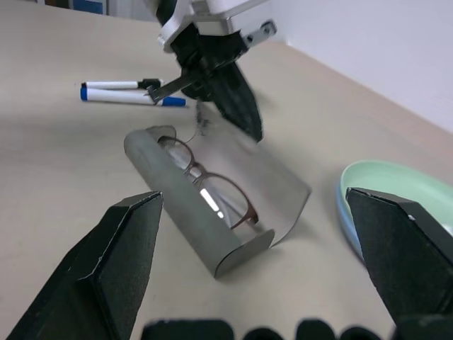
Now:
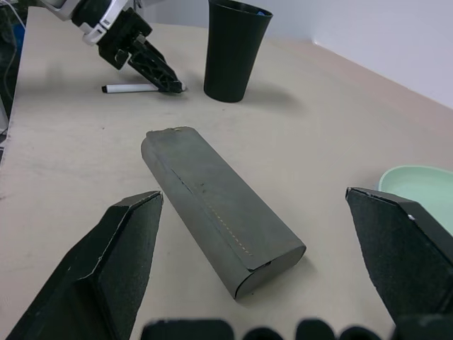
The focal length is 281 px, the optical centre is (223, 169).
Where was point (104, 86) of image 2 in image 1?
[84, 82]
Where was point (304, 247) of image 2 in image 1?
[274, 231]
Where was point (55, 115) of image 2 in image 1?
[36, 110]
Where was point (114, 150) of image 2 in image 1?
[97, 145]
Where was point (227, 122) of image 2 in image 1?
hidden
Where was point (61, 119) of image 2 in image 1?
[43, 114]
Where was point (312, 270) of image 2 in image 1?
[282, 252]
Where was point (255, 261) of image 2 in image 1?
[232, 243]
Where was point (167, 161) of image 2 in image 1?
[150, 156]
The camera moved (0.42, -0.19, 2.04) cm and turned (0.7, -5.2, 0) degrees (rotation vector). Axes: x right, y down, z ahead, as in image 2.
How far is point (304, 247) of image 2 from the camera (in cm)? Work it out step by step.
Match in image 1: (274, 231)
Lens distortion: small
With the camera's turn undone = (274, 231) rotated by (-0.7, 5.2, 0) degrees = (301, 236)
Shift in y = 236 - 247 = -11 px
Pixels from centre = 236 - 169 = 67 px
Depth = (focal length · move down - pixels from centre · move ahead) / shift = (281 · (-0.19) - 67 · 2.04) / (-11) = (-53.39 - 136.68) / (-11) = -190.07 / (-11) = 17.3 cm
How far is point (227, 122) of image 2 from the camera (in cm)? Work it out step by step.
Match in image 1: hidden, so can't triangulate
Depth by eye ≈ 34.2 cm
